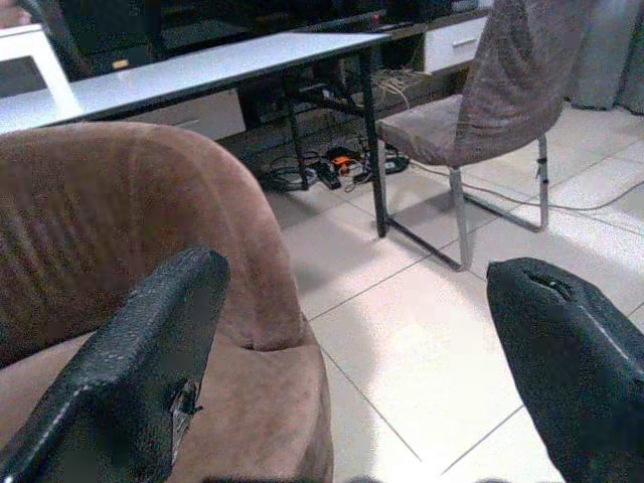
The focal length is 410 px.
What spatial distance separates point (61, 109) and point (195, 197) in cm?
54.7

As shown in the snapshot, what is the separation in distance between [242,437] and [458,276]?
90.3cm

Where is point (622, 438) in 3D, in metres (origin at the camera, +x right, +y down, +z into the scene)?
(0.045, 0.030, 0.061)

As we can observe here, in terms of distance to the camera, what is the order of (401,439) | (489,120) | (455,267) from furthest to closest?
(455,267), (489,120), (401,439)

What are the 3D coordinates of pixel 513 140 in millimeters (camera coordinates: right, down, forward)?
(519, -275, 1112)

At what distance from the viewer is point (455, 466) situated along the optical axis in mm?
804

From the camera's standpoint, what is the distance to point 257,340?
64.6cm

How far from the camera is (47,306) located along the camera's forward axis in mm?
731

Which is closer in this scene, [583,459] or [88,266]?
[583,459]

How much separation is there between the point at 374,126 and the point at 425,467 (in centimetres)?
95.5

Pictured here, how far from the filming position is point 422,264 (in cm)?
134.0

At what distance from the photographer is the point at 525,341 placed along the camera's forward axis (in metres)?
0.085

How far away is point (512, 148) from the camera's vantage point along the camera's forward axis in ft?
3.755

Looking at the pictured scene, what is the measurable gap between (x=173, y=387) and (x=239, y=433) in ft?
1.751

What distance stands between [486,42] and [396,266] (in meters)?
0.699

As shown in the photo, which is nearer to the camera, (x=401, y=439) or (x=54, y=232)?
(x=54, y=232)

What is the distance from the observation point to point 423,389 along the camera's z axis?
95.0 centimetres

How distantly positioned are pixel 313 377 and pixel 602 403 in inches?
23.97

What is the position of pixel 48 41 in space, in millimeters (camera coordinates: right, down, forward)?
(-847, -615, 1257)

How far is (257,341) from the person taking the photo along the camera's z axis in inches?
25.49

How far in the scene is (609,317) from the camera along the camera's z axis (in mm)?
70

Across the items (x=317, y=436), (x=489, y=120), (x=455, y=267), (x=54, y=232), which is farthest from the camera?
(x=455, y=267)
